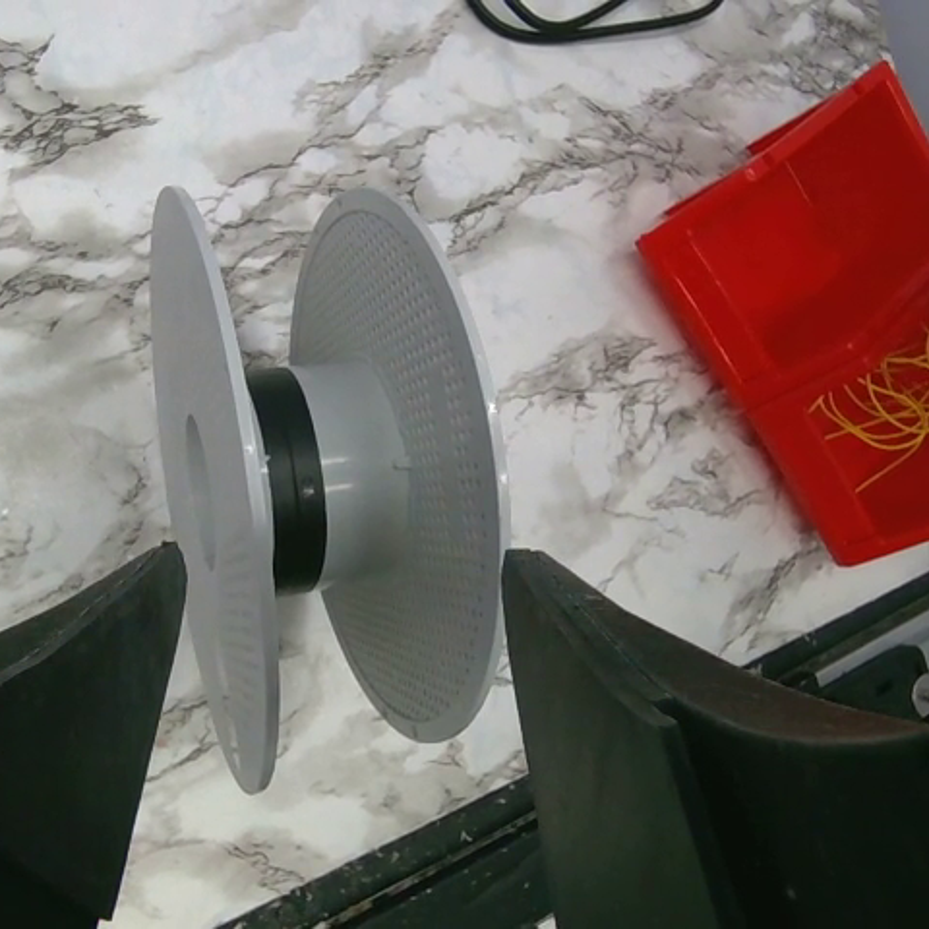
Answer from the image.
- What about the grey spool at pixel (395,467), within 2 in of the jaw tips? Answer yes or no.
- No.
